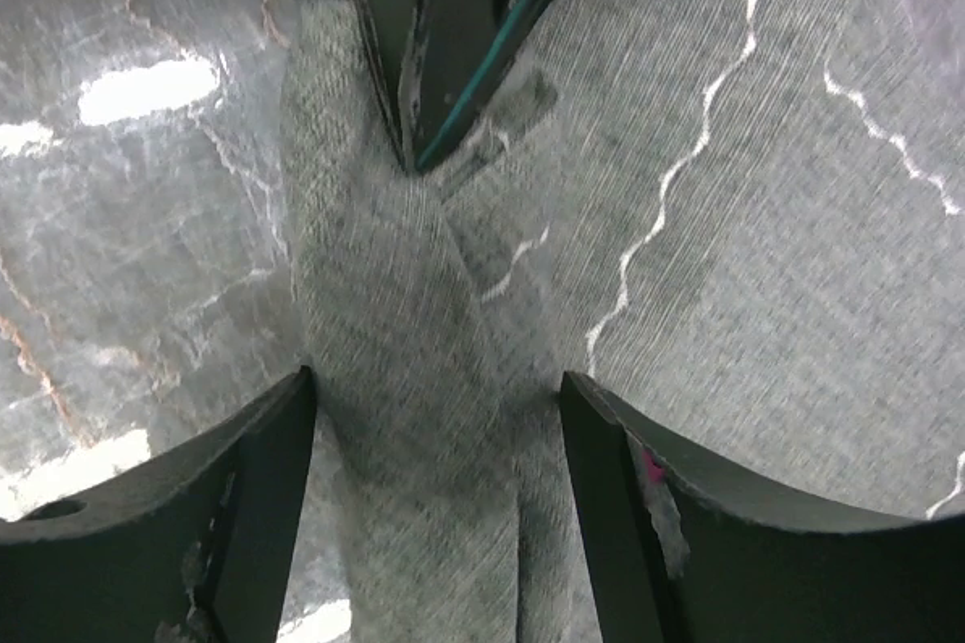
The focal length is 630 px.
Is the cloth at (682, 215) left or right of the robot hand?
Right.

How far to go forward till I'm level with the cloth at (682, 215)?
0.052 meters.

